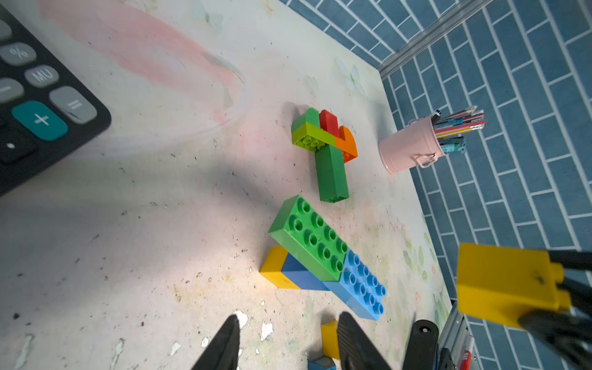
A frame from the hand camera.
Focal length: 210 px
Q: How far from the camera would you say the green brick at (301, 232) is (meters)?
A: Looking through the camera, the green brick at (301, 232) is about 0.148m away.
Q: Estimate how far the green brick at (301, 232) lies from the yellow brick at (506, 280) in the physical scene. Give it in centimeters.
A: Going straight from the yellow brick at (506, 280) to the green brick at (301, 232) covers 12.1cm.
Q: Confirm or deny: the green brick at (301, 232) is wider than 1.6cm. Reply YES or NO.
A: YES
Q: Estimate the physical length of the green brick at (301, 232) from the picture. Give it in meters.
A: Physically, the green brick at (301, 232) is about 0.068m in length.
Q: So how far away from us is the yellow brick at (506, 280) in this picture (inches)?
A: Along the camera's viewing axis, the yellow brick at (506, 280) is 4.6in out.
